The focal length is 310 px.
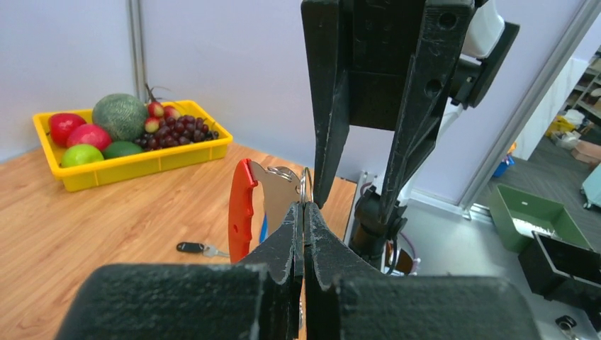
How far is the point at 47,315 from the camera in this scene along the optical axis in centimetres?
40.7

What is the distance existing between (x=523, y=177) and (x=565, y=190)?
0.442 metres

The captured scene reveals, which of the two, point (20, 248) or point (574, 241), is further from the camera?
point (574, 241)

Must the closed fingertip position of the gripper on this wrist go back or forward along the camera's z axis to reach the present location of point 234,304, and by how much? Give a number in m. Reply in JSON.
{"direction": "back", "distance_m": 0.118}

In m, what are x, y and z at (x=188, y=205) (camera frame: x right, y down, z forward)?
(-0.245, 0.067, 0.635)

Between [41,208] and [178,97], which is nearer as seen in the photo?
[41,208]

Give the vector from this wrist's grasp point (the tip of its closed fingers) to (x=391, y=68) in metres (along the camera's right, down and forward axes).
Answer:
(0.054, -0.082, 0.040)

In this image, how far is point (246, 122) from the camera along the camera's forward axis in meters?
0.916

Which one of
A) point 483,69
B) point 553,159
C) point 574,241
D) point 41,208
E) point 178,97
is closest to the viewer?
point 483,69

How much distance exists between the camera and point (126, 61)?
87.7 cm

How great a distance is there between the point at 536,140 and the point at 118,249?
169.00 inches

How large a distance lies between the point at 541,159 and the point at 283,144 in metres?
4.070

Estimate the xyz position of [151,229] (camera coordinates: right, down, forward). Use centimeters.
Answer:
(-28.6, 10.4, 56.3)

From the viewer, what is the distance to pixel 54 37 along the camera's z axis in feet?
2.182

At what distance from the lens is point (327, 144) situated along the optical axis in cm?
18.3

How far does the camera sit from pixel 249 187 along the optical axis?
0.195 m

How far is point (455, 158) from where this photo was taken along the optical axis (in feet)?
2.619

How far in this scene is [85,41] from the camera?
0.734 metres

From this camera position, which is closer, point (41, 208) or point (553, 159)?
point (41, 208)

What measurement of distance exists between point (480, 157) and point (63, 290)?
89.1cm

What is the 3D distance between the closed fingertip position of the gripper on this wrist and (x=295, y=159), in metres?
0.786

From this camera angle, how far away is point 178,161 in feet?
2.342

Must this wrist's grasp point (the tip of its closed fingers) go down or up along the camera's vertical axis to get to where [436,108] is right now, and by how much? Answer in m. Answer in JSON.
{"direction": "up", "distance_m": 0.057}

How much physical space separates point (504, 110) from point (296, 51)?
52.2cm

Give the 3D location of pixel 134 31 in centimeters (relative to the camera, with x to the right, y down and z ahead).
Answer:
(-48.1, -39.7, 85.1)

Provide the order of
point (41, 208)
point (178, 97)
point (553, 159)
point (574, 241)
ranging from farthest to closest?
point (553, 159) > point (178, 97) > point (574, 241) > point (41, 208)

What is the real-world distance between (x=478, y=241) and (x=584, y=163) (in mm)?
4487
